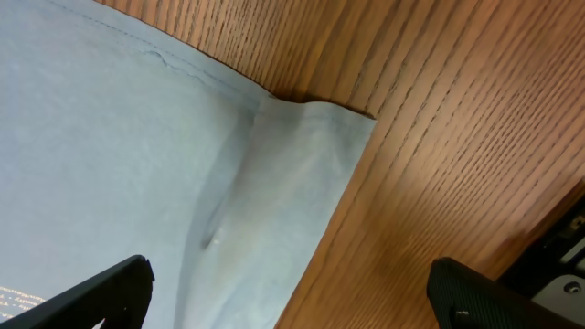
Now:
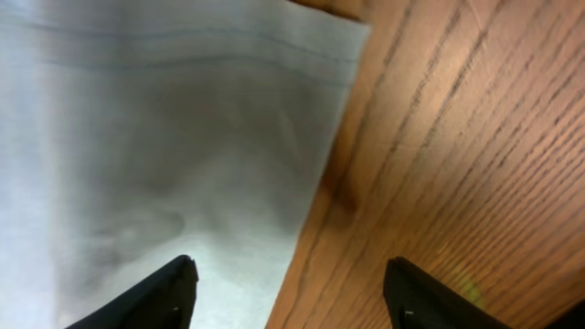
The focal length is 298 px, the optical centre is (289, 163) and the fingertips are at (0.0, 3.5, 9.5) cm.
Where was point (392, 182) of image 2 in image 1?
[385, 195]
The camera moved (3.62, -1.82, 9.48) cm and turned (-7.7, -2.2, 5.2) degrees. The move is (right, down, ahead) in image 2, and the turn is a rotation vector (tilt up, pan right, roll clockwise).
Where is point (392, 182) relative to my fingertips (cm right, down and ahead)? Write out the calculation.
In image 1: (385, 195)
Lens distortion: small
With the camera's turn undone = (385, 195) rotated by (7.7, 2.2, -5.2) degrees = (398, 146)
Shift in y = 146 - 182 = -36 px
Pixels from centre = 146 - 163 = -17 px
Depth = (focal length × move down - pixels from centre × move ahead) / shift = (298 × (-1.82) - (-17) × 9.48) / (-36) = (-542.36 - (-161.16)) / (-36) = -381.2 / (-36) = 10.6 cm
Right of the camera = (x - centre x) × depth / focal length = (392 - 289) × 10.6 / 298 = 3.7 cm
Down from the camera = (y - centre y) × depth / focal length = (182 - 163) × 10.6 / 298 = 0.7 cm
Offset = (right, down, depth) - fingertips = (3.7, 0.7, 10.6) - (0.0, 3.5, 9.5) = (3.7, -2.8, 1.1) cm
Would closing now pinch that exact spot? no
